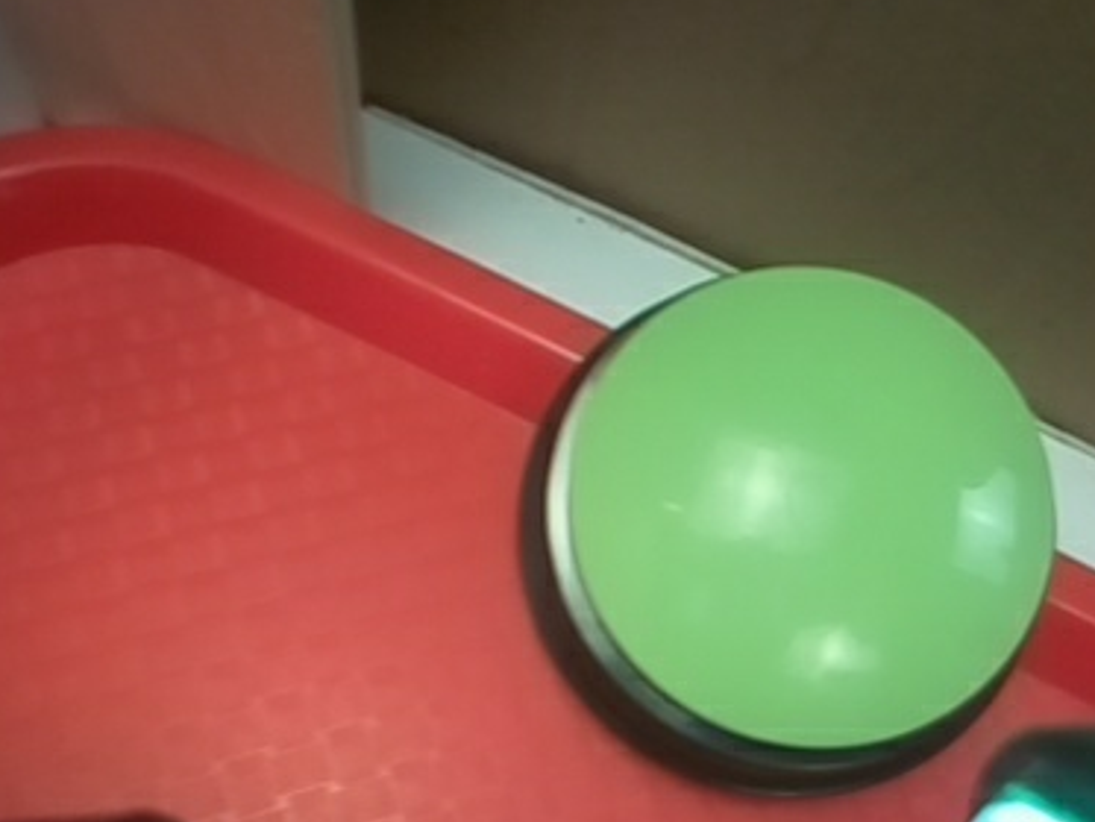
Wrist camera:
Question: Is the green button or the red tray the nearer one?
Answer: the green button

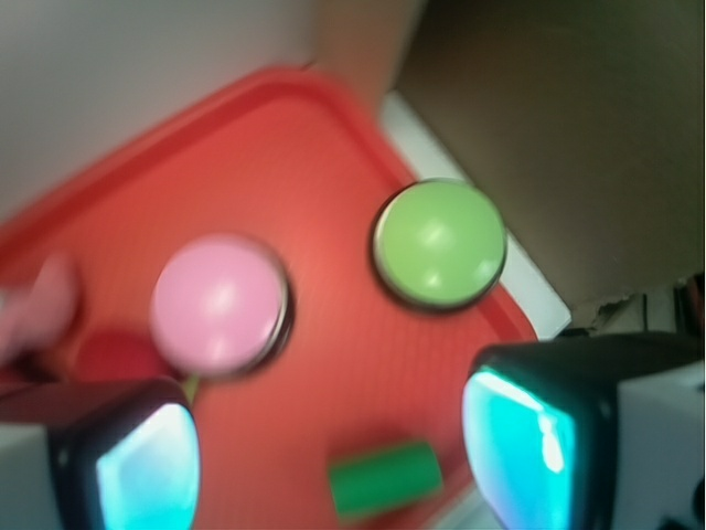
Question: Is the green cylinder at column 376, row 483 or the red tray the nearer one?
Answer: the green cylinder

